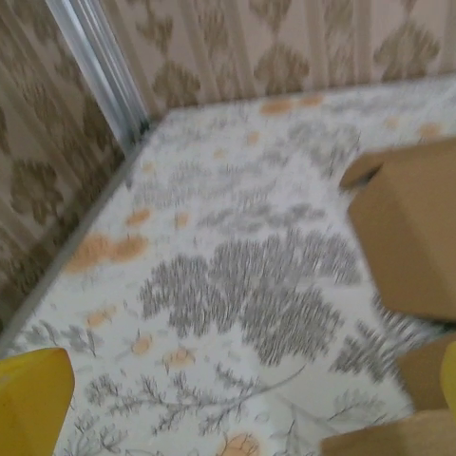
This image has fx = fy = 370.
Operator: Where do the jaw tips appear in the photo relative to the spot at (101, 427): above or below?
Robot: Above.
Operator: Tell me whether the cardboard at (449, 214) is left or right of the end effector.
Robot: Right.
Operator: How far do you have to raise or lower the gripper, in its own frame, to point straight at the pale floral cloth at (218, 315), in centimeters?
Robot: Down by 8 cm.
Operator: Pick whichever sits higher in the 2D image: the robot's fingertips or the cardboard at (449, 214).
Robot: The cardboard at (449, 214).
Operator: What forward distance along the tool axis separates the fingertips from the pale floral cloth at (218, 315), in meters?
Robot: 0.12 m.
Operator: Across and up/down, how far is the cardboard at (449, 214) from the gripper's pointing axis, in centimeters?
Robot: Right by 12 cm; down by 2 cm.
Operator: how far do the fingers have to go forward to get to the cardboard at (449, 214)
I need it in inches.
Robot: 6 in.
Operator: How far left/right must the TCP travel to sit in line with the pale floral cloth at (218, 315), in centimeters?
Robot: Left by 2 cm.
